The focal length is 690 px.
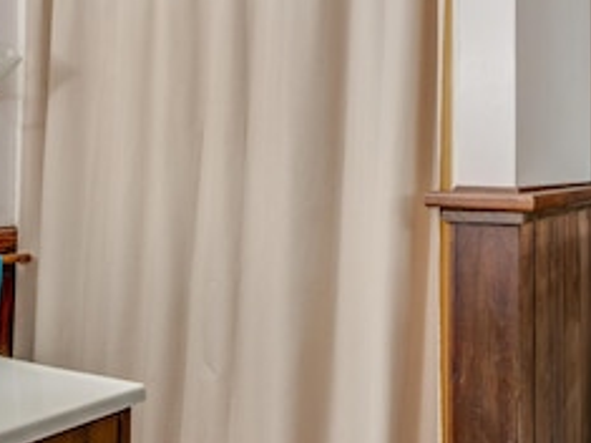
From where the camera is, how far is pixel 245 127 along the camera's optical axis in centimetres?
182

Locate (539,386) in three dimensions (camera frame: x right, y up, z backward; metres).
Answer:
(0.50, -0.33, -1.40)

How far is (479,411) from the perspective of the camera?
52.3 inches

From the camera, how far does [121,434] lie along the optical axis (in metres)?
1.07

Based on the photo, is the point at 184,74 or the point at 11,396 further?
the point at 184,74

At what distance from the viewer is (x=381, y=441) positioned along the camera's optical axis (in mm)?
1568

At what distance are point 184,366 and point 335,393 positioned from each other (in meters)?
0.49

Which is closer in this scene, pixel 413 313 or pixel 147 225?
pixel 413 313

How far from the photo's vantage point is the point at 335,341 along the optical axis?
1.68 m

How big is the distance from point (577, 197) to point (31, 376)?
1.14 metres

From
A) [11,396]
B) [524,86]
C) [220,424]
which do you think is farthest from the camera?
[220,424]

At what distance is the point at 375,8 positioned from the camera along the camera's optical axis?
1575 millimetres

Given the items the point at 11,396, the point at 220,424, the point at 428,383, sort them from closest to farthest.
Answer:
1. the point at 11,396
2. the point at 428,383
3. the point at 220,424

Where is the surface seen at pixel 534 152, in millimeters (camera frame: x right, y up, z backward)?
(496, 143, -1369)

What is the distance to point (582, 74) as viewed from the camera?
1.71 meters

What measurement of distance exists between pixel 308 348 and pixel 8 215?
1.13 metres

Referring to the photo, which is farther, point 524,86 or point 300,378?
point 300,378

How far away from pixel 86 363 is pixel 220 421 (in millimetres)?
506

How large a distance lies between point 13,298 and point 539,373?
163cm

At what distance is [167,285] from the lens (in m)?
1.96

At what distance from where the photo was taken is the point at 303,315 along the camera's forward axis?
1702 millimetres

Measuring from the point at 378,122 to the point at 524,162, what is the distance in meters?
0.38

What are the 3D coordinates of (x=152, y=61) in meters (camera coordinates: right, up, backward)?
(-0.39, 0.46, -1.97)
